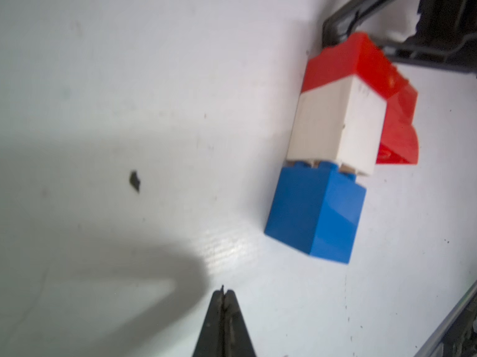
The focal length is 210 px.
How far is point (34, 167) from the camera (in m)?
0.070
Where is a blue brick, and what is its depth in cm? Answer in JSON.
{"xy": [314, 217], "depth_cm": 9.6}
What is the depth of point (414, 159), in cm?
13.0
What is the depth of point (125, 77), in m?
0.079
